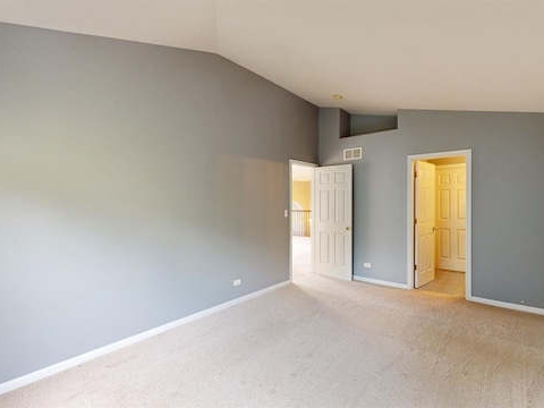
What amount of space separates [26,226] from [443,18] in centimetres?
344

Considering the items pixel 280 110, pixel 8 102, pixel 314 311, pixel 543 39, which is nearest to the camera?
pixel 543 39

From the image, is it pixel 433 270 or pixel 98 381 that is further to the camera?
pixel 433 270

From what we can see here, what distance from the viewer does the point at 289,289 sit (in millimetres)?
4636

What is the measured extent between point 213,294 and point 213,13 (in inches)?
119

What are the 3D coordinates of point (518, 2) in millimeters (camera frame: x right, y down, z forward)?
(1453, -1184, 1665)

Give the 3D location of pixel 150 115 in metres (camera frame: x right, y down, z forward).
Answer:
(-1.25, -0.92, 3.23)

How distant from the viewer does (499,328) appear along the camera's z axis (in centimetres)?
305

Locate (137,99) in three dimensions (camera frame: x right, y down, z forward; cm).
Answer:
(-134, -106, 314)

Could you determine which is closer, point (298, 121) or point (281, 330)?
point (281, 330)

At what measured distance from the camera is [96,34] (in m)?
2.83

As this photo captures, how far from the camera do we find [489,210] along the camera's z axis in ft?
12.3

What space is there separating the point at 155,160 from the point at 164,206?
0.50m

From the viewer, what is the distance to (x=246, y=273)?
13.9 ft

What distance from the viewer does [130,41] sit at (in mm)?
3067

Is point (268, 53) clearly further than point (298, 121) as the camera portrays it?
No

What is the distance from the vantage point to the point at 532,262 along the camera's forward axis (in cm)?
343

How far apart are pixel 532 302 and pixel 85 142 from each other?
5166mm

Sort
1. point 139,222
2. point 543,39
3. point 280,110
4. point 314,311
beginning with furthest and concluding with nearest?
point 280,110 > point 314,311 > point 139,222 > point 543,39

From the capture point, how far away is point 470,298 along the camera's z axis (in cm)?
388

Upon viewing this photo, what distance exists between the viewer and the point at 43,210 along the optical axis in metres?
2.59

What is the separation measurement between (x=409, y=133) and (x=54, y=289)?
15.2 ft

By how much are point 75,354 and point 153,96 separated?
252cm
